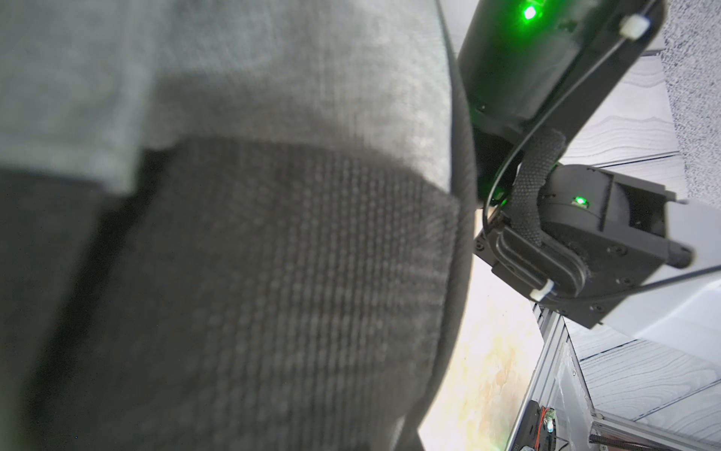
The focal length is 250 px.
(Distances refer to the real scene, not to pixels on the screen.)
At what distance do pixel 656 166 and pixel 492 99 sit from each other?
0.428 metres

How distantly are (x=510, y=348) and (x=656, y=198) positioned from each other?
0.367 meters

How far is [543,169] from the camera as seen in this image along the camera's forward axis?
11.3 centimetres

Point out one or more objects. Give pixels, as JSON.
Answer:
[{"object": "darker woven panel", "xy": [273, 273]}]

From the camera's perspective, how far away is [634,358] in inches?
19.41

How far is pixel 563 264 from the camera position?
11.5 cm

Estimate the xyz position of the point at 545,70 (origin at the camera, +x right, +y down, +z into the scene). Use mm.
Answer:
(66, -56, 93)

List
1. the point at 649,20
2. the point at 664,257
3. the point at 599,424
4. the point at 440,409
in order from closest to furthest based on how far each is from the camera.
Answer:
1. the point at 649,20
2. the point at 664,257
3. the point at 440,409
4. the point at 599,424

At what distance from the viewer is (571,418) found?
0.518 meters

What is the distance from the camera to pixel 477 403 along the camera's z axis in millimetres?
347

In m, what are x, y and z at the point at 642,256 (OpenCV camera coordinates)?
(0.113, 0.008, 0.103)

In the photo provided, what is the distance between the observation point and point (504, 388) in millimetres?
391

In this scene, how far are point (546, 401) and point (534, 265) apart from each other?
1.644ft

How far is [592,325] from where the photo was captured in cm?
13.4

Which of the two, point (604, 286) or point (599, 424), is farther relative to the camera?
point (599, 424)

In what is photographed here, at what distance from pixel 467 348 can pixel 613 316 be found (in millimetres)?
245

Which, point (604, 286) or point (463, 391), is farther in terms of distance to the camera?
point (463, 391)

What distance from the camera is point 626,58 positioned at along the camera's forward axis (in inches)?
3.33
